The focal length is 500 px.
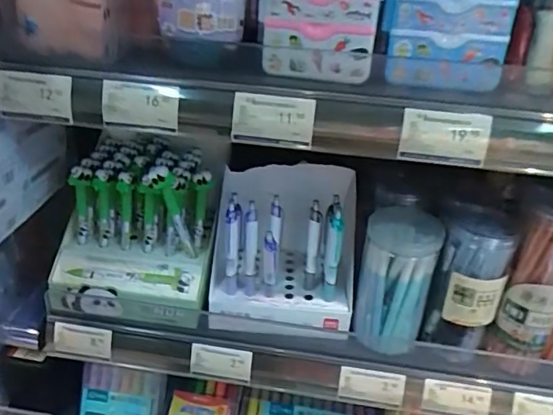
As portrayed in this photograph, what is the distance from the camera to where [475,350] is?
51.0cm

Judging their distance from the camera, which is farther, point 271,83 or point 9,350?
point 9,350

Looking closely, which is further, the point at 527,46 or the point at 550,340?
the point at 550,340

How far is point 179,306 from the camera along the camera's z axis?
530 millimetres

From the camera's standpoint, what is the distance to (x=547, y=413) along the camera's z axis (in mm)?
504

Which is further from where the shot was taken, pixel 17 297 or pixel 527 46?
pixel 17 297

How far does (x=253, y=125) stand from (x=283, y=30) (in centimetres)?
8.2

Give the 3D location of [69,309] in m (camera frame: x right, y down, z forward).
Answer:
(-0.228, 0.112, 0.545)

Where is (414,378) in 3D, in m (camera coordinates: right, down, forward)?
(0.143, 0.178, 0.526)

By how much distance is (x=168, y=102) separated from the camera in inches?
16.02

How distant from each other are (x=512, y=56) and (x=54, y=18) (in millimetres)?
383

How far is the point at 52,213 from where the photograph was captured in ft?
2.53

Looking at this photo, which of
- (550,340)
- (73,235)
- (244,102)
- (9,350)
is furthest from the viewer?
(9,350)

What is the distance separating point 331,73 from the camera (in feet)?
1.35

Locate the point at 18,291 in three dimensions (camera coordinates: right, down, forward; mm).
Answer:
(-350, 114, 670)

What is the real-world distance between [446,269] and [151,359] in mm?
328

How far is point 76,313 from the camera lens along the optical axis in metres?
0.55

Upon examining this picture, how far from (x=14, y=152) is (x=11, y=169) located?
0.055 ft

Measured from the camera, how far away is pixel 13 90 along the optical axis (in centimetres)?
42.6

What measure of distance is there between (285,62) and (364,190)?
0.24 meters

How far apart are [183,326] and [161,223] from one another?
12.4 centimetres

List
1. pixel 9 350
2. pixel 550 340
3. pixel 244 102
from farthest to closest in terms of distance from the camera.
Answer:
pixel 9 350, pixel 550 340, pixel 244 102
